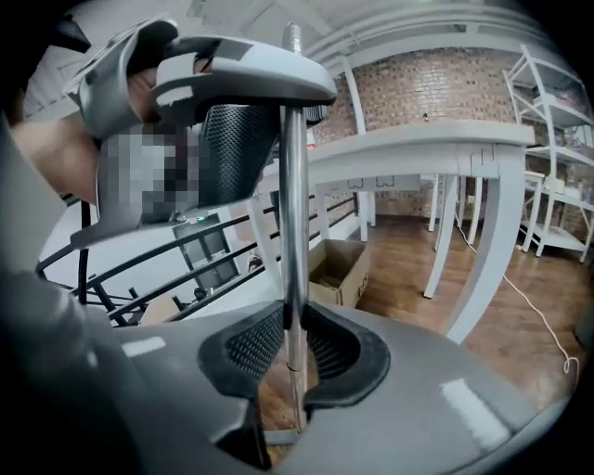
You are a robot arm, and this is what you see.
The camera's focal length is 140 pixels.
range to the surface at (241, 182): 10.1 centimeters
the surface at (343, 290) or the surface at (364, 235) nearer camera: the surface at (343, 290)
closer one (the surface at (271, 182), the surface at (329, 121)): the surface at (271, 182)
